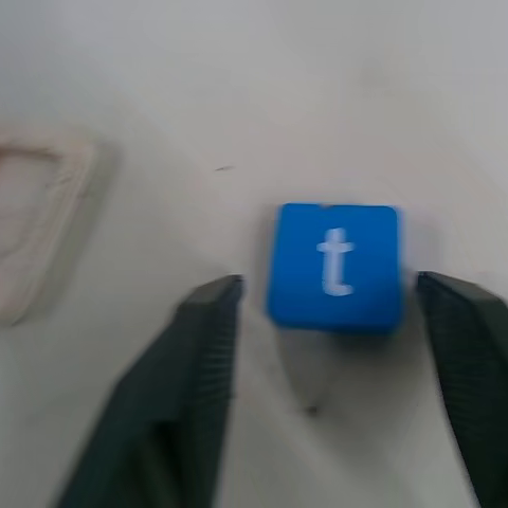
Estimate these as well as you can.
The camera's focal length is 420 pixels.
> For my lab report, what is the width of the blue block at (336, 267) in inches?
1.4
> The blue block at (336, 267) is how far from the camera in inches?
4.6
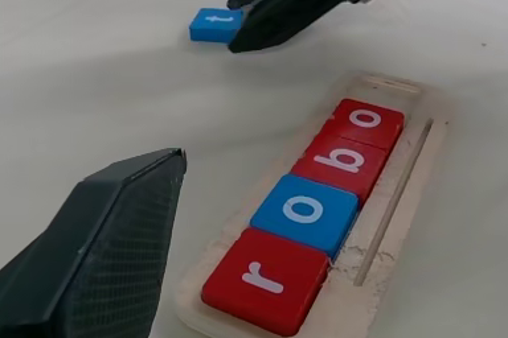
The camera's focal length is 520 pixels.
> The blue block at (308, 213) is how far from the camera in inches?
7.1
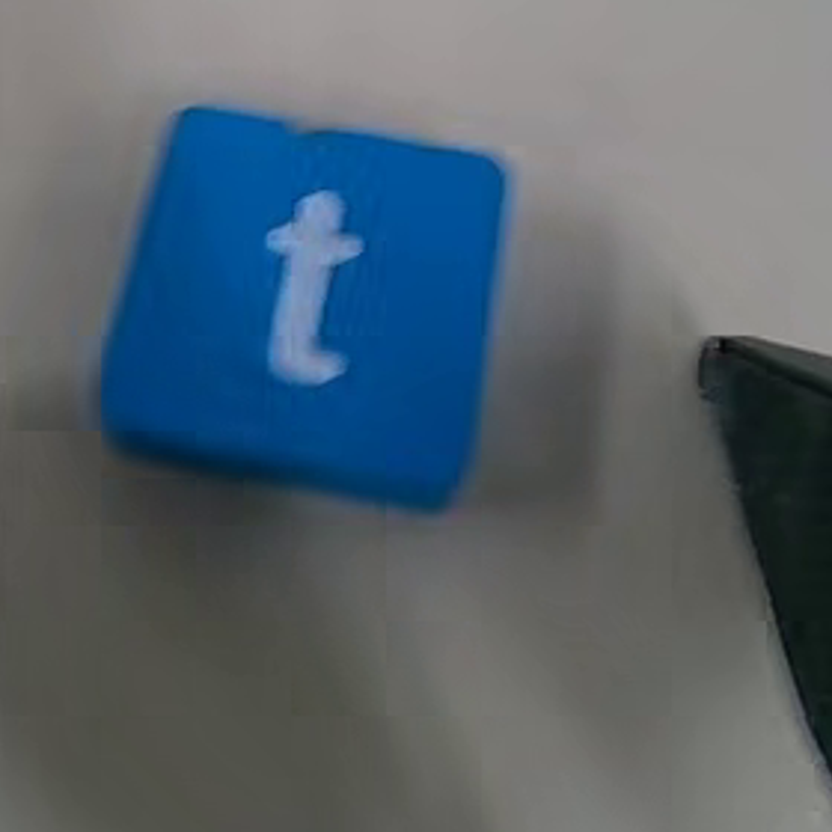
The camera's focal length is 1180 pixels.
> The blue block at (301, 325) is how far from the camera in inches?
4.1
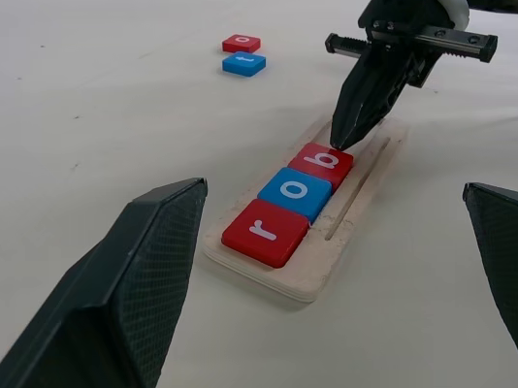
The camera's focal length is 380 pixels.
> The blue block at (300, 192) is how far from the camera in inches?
7.6
